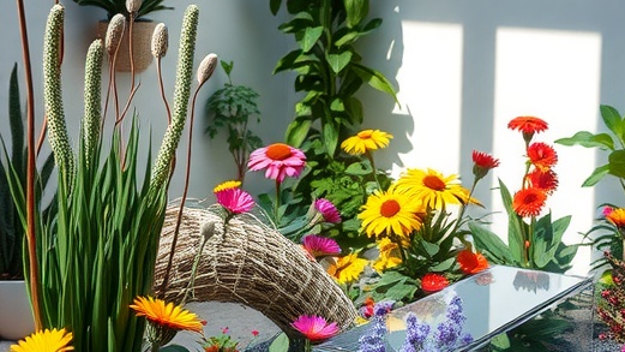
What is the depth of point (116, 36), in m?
2.21
